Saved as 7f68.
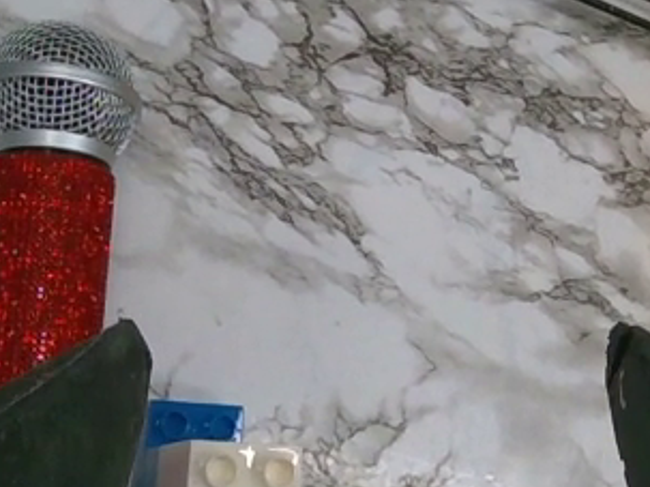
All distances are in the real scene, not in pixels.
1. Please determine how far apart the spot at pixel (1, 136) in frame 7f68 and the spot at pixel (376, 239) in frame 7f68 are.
15.1 cm.
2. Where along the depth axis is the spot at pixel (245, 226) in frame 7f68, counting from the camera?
33.1 cm.
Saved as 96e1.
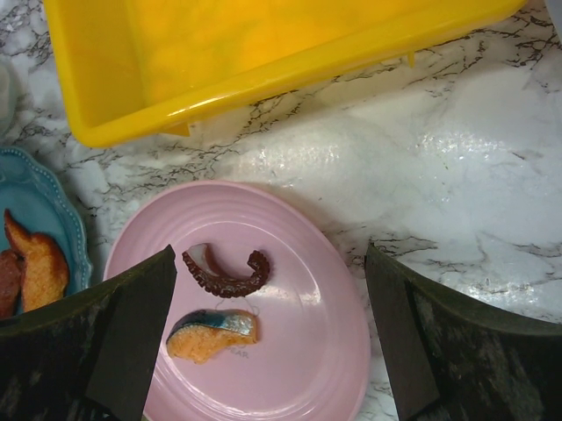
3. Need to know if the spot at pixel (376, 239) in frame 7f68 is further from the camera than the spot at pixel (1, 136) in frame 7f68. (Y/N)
Y.
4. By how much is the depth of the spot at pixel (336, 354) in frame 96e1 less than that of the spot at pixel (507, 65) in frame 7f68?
17.7 cm.
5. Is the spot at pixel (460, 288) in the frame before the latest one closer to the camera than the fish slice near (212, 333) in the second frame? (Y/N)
N.
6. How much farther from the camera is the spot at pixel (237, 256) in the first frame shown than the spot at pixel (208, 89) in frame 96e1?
15.0 cm.
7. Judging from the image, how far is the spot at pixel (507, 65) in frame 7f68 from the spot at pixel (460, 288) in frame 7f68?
12.0 cm.
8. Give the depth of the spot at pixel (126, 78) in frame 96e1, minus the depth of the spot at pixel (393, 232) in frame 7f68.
-11.2 cm.
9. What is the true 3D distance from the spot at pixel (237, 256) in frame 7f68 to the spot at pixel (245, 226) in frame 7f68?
1.3 cm.
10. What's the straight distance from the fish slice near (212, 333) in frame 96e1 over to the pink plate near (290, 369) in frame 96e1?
6.0 cm.
